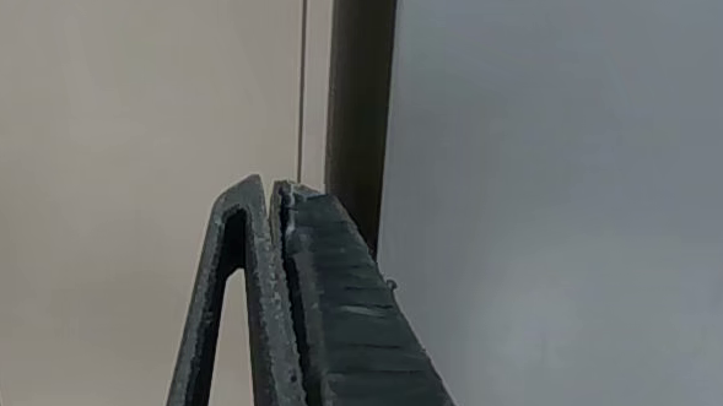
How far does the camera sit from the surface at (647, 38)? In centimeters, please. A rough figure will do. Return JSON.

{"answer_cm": 45}

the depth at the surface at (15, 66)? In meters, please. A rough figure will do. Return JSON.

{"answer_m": 0.60}

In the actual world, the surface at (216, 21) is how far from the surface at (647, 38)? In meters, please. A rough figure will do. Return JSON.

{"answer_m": 0.28}

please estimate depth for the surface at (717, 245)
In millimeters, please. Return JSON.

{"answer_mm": 488}

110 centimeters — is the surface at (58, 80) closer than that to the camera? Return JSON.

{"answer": true}

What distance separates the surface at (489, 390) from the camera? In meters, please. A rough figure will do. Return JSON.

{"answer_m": 0.56}

